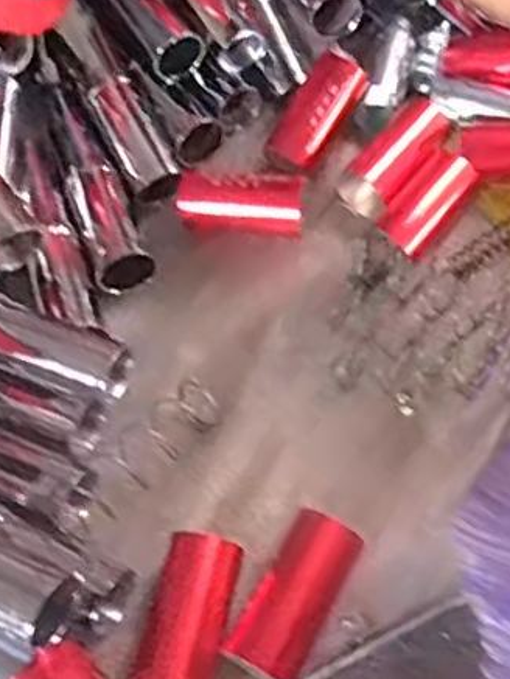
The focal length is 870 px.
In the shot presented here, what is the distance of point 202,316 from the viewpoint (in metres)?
0.42

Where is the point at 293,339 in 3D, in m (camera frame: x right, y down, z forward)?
(0.018, 0.000, 0.405)

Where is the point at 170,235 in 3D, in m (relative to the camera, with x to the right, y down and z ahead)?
(-0.041, -0.052, 0.441)

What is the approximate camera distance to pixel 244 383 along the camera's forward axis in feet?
1.30

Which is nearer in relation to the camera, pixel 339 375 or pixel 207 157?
pixel 339 375

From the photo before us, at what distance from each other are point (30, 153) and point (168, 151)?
0.235 feet

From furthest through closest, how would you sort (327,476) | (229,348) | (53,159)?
1. (53,159)
2. (229,348)
3. (327,476)

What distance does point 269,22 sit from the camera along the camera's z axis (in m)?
0.48

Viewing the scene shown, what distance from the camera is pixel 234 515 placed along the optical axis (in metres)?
0.37

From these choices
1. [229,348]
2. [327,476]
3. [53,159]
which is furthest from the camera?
[53,159]

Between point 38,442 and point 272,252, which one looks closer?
point 38,442

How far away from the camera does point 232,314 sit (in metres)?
0.42

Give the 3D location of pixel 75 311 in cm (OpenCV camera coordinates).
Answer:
(-8.2, -1.3, 41.2)

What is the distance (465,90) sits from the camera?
0.45m

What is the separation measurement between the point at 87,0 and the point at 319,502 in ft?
0.99

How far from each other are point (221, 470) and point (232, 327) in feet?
0.24

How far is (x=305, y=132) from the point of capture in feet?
1.44

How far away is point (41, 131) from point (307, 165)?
0.15 metres

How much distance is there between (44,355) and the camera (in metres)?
0.37

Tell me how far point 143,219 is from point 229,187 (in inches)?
1.95

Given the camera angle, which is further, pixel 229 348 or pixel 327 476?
pixel 229 348

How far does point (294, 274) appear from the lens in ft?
1.39

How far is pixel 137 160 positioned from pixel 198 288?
7.5 centimetres
